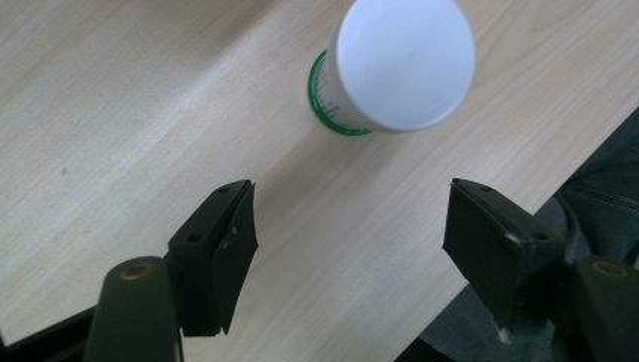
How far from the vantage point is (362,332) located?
6.18 inches

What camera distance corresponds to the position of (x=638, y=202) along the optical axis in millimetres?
269

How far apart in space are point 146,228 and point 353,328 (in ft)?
0.337

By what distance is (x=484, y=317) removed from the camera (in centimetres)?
25.5

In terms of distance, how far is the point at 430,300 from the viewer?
0.530ft

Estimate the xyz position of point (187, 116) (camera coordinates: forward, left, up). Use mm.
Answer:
(130, 53, 26)

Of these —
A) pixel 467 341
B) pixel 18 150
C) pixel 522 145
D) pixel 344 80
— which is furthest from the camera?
pixel 467 341

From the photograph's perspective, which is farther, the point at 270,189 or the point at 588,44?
the point at 588,44

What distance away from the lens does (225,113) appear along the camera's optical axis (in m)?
0.133

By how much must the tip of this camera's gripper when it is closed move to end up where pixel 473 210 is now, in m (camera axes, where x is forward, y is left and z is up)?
(-0.029, -0.031, 0.000)

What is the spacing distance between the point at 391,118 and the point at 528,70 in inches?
4.57

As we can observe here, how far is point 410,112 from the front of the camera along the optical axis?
0.086m

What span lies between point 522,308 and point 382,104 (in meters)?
0.057

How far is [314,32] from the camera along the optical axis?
13.6 centimetres

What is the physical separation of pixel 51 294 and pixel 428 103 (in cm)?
15.5

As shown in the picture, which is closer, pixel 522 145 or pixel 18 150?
pixel 18 150

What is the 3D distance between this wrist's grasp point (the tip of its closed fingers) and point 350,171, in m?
0.035

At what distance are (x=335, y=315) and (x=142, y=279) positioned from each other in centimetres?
10.9

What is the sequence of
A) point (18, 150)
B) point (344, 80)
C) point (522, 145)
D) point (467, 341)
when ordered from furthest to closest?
point (467, 341) > point (522, 145) > point (18, 150) > point (344, 80)

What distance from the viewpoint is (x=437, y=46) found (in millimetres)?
85

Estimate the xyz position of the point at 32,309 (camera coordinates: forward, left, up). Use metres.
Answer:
(0.127, 0.112, -0.050)

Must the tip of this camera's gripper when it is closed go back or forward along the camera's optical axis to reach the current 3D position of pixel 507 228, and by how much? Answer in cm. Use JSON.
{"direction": "back", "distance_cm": 4.1}

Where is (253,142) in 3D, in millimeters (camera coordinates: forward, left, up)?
(137, 27, 16)

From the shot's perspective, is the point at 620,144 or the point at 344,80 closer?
the point at 344,80

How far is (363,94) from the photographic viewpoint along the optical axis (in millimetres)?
84

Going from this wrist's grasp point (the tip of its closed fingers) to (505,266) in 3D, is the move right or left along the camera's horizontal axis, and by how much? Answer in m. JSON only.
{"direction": "right", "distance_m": 0.032}

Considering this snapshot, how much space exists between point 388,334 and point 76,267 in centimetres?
14.0
